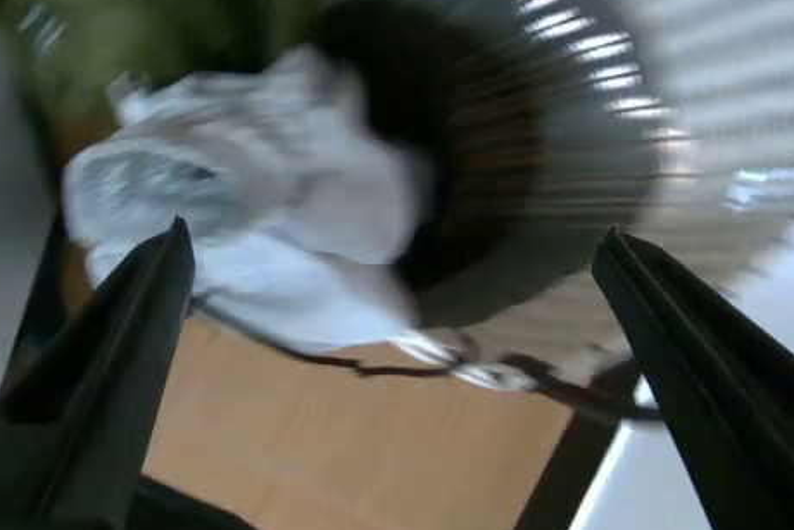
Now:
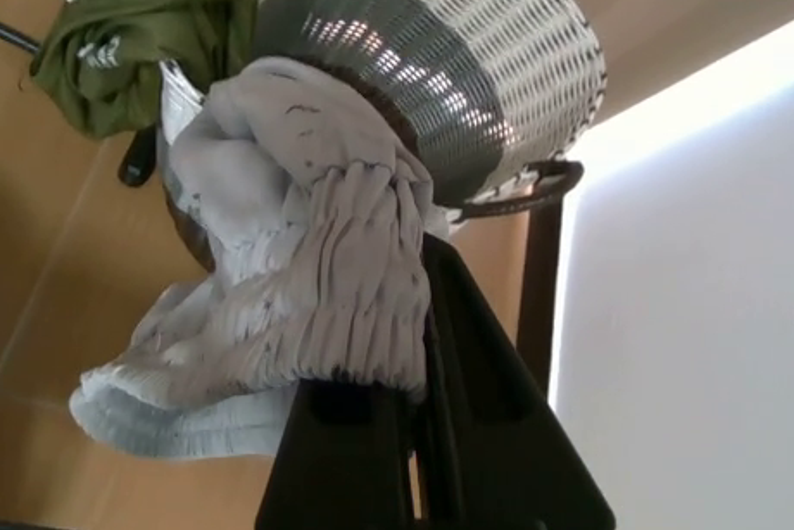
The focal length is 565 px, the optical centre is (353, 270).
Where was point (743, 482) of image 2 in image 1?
out of view
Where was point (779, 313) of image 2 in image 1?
out of view
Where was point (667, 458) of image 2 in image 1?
out of view
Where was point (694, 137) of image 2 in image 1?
out of view
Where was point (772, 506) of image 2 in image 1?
out of view
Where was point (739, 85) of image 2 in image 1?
out of view
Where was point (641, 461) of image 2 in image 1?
out of view
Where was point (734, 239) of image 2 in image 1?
out of view
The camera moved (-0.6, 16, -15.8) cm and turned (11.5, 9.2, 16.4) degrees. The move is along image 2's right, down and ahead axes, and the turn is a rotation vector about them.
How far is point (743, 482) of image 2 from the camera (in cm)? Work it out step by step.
Match in image 1: out of view, so can't triangulate
Depth by eye ≈ 68.5 cm
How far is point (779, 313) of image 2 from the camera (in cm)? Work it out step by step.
Match in image 1: out of view, so can't triangulate
Depth by eye ≈ 71.6 cm
